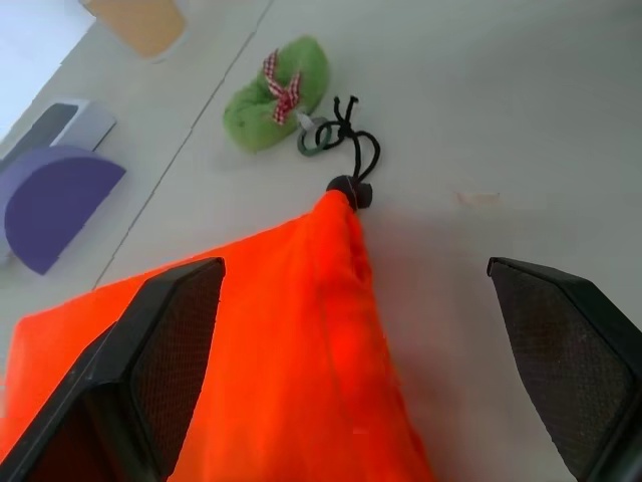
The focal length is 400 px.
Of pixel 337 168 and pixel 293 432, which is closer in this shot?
pixel 293 432

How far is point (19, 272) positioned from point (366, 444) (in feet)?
1.087

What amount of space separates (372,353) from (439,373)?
25mm

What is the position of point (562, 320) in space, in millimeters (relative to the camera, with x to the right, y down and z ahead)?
(45, 15, 73)

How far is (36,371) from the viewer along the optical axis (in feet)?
0.694

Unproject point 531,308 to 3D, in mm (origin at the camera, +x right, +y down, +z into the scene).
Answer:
(46, 14, 85)

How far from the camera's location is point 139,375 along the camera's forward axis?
61mm

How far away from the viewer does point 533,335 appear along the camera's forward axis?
0.276 ft

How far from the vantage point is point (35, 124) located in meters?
0.376

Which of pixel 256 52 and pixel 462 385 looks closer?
pixel 462 385

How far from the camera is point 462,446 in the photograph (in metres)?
0.115

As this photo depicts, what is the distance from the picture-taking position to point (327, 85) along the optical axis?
0.765 ft

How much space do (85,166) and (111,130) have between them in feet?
0.319

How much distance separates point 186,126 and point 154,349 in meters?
0.277

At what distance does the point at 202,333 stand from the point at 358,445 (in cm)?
5.5

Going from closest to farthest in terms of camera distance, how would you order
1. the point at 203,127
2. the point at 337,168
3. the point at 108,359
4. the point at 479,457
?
the point at 108,359 < the point at 479,457 < the point at 337,168 < the point at 203,127

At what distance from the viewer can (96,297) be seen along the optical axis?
0.716 feet

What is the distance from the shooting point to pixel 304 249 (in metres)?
0.150

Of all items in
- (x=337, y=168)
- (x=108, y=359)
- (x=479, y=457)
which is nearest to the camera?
(x=108, y=359)

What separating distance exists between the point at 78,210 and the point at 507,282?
30.7 centimetres

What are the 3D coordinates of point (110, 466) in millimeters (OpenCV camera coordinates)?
(-31, 33, 58)

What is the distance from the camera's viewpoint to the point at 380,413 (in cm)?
11.2

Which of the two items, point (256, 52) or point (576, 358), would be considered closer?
point (576, 358)
